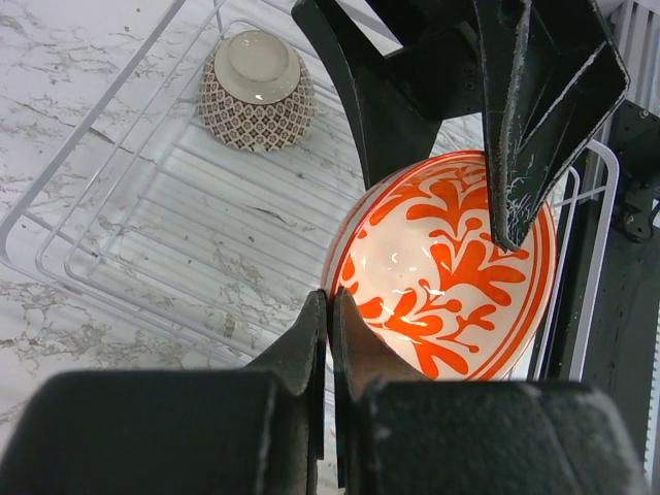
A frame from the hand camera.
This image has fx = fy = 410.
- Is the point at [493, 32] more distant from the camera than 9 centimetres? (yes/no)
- Yes
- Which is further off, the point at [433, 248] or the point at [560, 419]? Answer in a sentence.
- The point at [433, 248], it's more distant.
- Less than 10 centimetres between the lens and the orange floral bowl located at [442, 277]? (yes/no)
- No
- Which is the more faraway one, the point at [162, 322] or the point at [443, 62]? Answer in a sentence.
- The point at [162, 322] sits farther back.
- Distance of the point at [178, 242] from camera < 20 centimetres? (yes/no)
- No
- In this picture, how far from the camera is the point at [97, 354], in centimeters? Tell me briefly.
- Roughly 33.1 centimetres.
